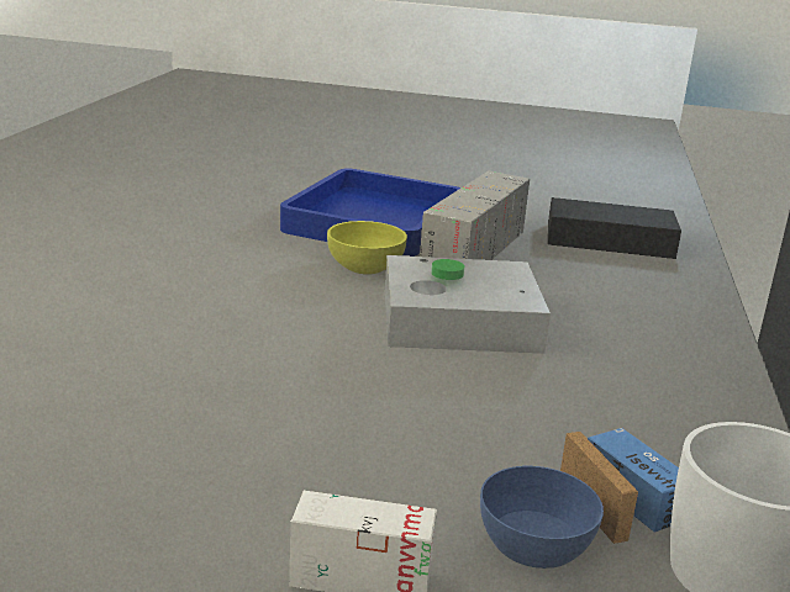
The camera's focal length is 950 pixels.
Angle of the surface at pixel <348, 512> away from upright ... 90 deg
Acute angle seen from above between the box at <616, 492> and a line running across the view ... 71 deg
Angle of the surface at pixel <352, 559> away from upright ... 0 deg
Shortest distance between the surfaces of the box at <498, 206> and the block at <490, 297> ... 3.0 cm
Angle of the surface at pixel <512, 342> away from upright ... 0 deg
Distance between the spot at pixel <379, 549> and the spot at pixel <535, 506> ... 13.7 cm
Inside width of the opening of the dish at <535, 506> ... 7.1 cm
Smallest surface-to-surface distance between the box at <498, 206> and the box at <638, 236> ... 2.8 cm
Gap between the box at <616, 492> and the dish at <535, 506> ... 0.8 cm
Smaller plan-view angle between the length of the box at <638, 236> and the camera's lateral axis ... 9 deg
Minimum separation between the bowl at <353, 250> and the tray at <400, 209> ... 0.8 cm
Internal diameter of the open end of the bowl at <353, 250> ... 7.5 cm
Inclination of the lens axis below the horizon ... 23 deg
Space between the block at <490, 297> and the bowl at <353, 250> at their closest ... 2.4 cm
